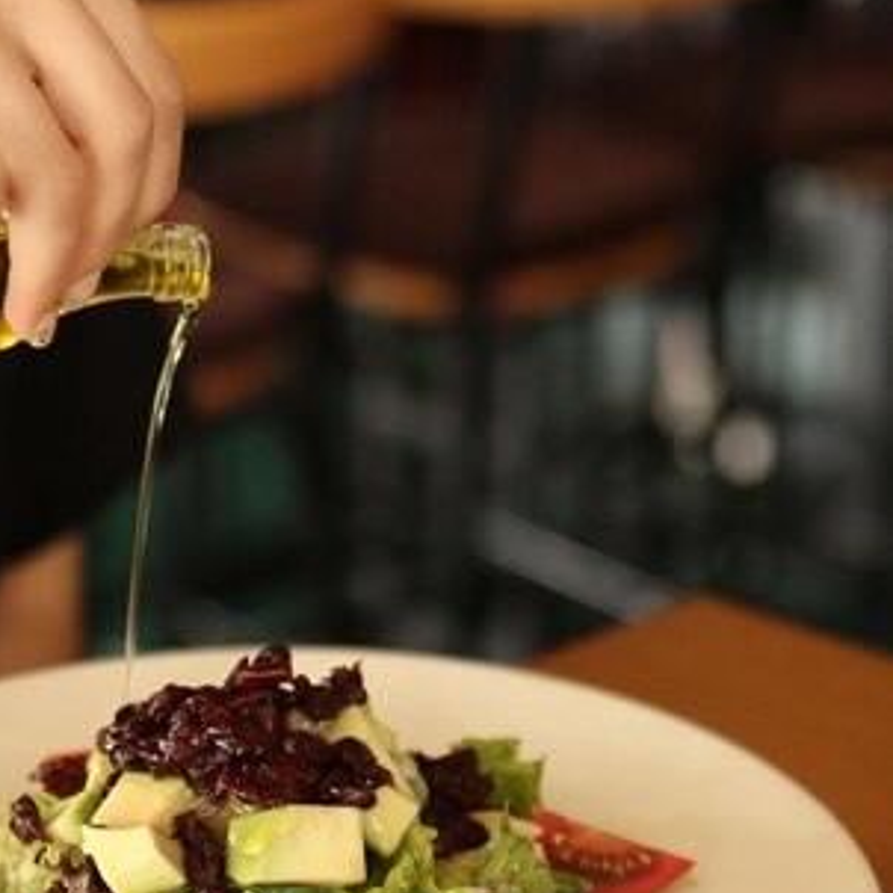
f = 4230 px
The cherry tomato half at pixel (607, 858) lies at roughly 105.6 cm from the camera.
